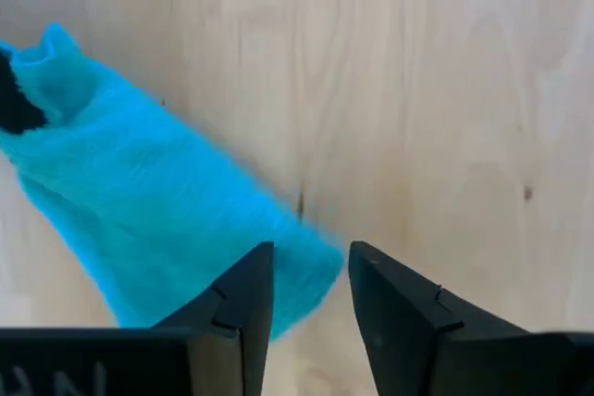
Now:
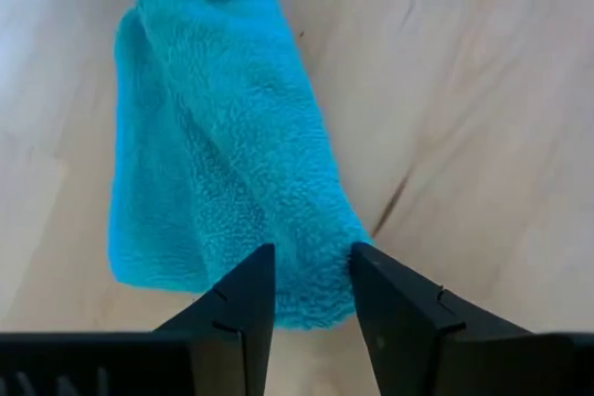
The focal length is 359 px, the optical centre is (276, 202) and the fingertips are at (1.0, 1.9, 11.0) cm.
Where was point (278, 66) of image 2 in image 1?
[162, 142]
